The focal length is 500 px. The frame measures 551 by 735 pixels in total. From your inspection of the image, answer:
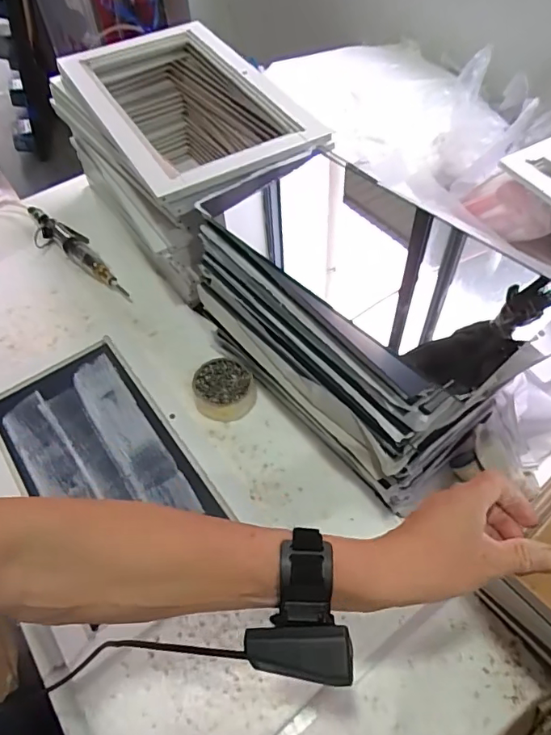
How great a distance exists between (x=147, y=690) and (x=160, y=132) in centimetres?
100.1

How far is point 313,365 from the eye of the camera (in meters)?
0.579

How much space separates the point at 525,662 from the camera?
529 millimetres

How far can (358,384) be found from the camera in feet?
1.720

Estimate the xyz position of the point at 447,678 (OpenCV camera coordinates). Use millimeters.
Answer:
(176, 320, 517)

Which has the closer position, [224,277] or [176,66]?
[224,277]

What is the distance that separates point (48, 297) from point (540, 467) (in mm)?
822

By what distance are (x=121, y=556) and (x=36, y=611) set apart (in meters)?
0.064

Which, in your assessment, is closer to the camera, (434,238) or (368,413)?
(368,413)

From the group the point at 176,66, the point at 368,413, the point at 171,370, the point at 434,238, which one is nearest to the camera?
the point at 368,413

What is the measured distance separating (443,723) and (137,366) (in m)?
0.587

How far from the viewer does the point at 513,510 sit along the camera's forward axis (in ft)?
1.332

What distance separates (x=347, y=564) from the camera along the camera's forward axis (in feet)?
1.135

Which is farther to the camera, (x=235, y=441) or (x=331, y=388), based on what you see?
(x=235, y=441)

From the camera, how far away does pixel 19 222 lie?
1030mm

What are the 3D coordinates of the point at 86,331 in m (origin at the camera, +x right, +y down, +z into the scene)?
(-0.310, -0.059, 0.824)

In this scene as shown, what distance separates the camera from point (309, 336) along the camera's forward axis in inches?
22.03

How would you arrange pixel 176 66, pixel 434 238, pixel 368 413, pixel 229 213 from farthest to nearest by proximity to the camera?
pixel 434 238 > pixel 176 66 > pixel 229 213 > pixel 368 413

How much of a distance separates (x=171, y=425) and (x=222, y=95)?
23.43 inches

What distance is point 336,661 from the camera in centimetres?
32.0

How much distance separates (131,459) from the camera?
67.7 centimetres

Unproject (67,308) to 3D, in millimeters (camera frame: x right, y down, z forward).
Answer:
(-358, -102, 865)

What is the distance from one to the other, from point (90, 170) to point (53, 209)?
0.358ft
